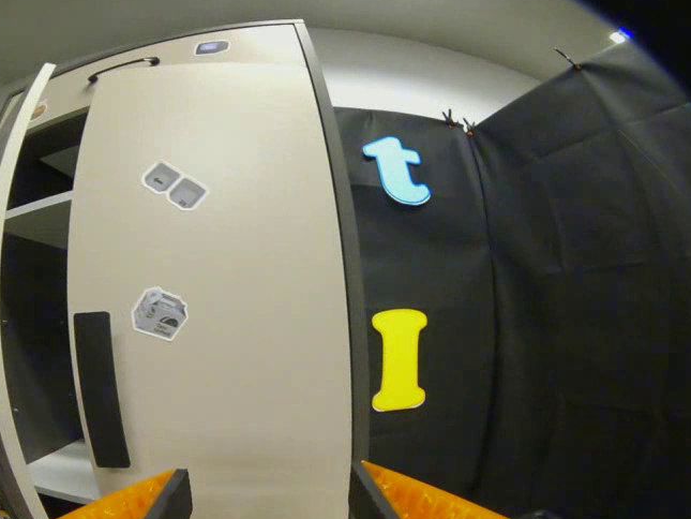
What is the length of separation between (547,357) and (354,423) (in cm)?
78.2

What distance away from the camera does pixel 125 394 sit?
0.248 m

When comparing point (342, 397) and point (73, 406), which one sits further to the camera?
point (73, 406)

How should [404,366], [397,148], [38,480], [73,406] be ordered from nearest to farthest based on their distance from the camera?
1. [38,480]
2. [73,406]
3. [404,366]
4. [397,148]

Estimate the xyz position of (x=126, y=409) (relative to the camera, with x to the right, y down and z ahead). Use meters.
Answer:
(-0.203, 0.157, 0.245)

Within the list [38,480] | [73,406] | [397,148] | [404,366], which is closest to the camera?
[38,480]

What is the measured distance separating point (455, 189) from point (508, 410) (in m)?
0.824

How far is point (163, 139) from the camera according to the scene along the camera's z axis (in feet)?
1.046

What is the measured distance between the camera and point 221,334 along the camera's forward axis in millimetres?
290

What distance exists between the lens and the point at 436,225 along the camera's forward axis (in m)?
1.088

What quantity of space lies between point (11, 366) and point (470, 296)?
116.9cm

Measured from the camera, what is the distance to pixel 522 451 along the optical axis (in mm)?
792

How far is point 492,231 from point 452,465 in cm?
89.4

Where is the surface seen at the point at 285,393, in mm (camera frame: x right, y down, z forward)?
(-53, 141, 294)

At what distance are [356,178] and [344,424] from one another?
0.902m

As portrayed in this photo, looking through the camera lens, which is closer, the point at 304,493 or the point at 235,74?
the point at 304,493

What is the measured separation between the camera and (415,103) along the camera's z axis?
1255mm

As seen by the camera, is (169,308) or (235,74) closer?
(169,308)

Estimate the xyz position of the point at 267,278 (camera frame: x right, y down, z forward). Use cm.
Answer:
(-7.2, 1.9, 31.3)

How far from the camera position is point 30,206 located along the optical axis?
1.014 feet

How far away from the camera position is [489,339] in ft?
3.385

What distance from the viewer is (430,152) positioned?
1166 mm

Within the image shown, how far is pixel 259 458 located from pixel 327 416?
0.083m
